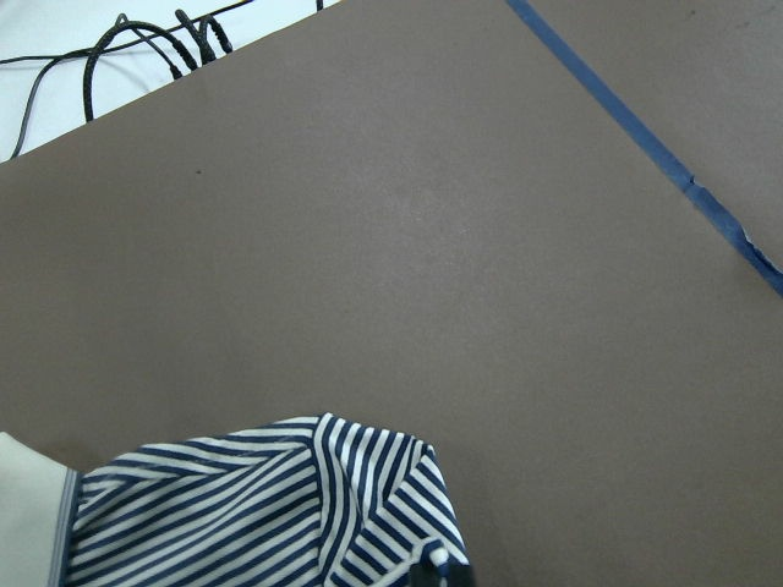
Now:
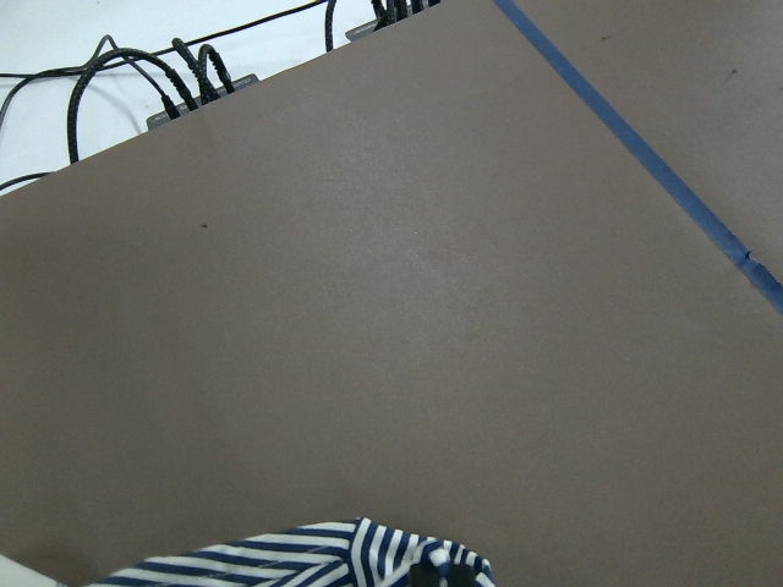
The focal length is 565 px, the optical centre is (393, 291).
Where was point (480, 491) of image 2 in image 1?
[432, 389]
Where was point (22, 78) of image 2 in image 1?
[50, 60]
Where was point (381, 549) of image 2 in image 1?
[339, 437]
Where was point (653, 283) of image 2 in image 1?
[601, 207]
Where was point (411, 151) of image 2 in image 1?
[385, 99]
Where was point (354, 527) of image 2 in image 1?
[317, 420]
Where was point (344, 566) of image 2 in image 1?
[307, 451]
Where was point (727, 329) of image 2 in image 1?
[667, 246]
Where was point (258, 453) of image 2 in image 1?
[240, 361]
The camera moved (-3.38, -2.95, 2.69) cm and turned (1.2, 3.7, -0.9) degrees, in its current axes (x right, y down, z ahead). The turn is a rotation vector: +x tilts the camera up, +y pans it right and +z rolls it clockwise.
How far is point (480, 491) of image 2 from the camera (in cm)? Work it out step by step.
In image 1: (432, 389)
Lens distortion: small
With the camera's turn undone = (432, 389) rotated by (-1.2, -3.7, 0.9) degrees = (394, 401)
Parallax in y = 401 - 491 = -90 px
Pixels from centre = 401 - 291 = 110 px
Depth = (focal length * move down - pixels from centre * move ahead) / parallax = (565 * (-2.95) - 110 * 2.69) / (-90) = (-1666.75 - 295.9) / (-90) = -1962.65 / (-90) = 21.8 cm
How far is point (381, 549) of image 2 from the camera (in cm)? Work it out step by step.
In image 1: (339, 437)
Lens distortion: small
With the camera's turn undone = (339, 437) rotated by (-1.2, -3.7, 0.9) degrees = (299, 450)
Parallax in y = 450 - 549 = -99 px
Pixels from centre = 450 - 291 = 159 px
Depth = (focal length * move down - pixels from centre * move ahead) / parallax = (565 * (-2.95) - 159 * 2.69) / (-99) = (-1666.75 - 427.71) / (-99) = -2094.46 / (-99) = 21.2 cm
